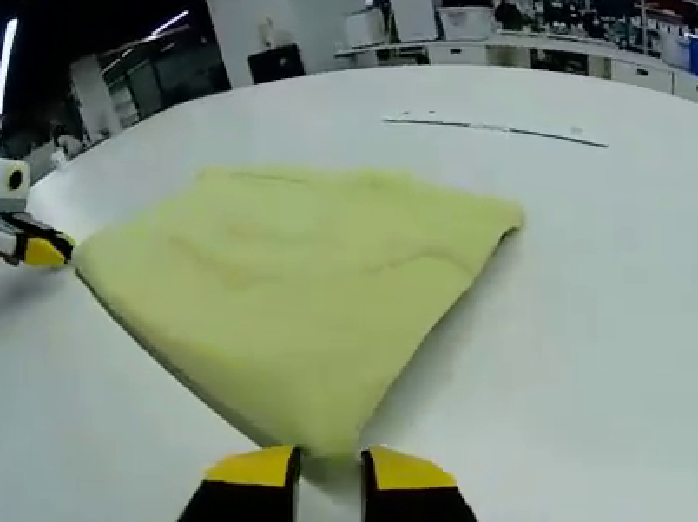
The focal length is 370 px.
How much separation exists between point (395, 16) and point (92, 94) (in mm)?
4750

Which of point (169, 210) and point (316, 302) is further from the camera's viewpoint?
point (169, 210)

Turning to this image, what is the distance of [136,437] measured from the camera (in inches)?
5.44

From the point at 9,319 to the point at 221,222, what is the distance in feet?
0.860

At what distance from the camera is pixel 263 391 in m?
0.144

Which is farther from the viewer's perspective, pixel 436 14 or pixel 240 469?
pixel 436 14

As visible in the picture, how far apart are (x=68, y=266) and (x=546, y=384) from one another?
0.425m

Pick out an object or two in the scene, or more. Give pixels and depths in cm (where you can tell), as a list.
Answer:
- table (653,337)
- faint stroke (500,129): 37.1 cm

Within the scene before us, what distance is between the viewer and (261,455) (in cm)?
9.2

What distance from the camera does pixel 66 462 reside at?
0.125m

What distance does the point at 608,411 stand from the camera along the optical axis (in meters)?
0.111

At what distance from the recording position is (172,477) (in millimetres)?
121

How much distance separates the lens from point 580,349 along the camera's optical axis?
139 millimetres

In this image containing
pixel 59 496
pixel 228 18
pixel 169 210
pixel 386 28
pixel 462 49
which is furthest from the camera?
pixel 228 18

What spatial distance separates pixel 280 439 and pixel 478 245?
0.475ft

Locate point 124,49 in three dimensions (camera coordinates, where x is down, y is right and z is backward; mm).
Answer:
(-3302, -3330, -4126)

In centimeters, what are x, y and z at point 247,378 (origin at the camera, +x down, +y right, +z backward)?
(5.2, -4.4, -15.1)

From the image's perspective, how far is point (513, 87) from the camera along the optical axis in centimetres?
54.8
